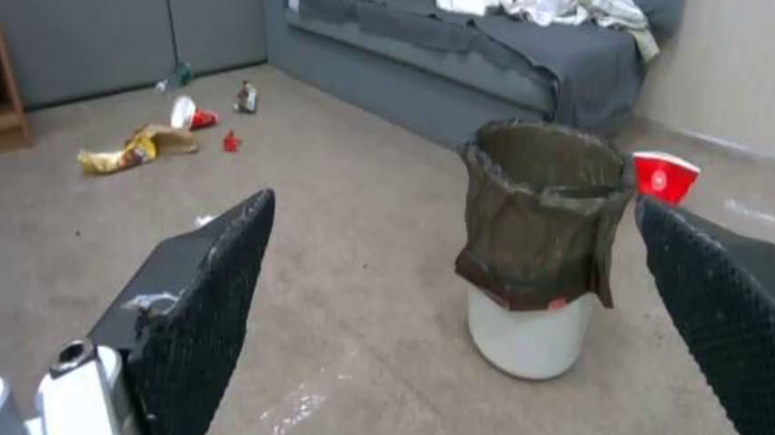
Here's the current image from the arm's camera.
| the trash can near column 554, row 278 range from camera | 0.59 m |
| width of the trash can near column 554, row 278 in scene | 0.20 m |
